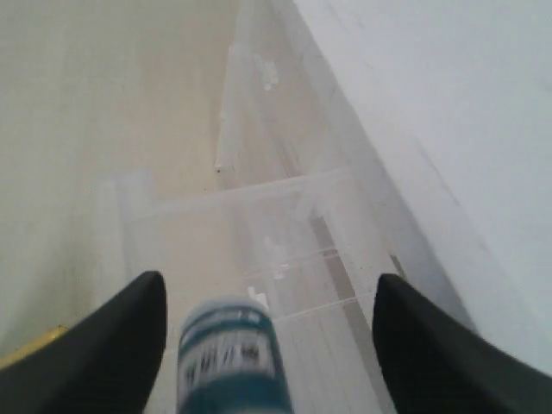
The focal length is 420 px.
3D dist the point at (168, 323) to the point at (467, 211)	0.262 m.
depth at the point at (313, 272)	0.245 m.
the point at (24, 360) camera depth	0.073 m.
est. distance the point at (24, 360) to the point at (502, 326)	0.114 m.
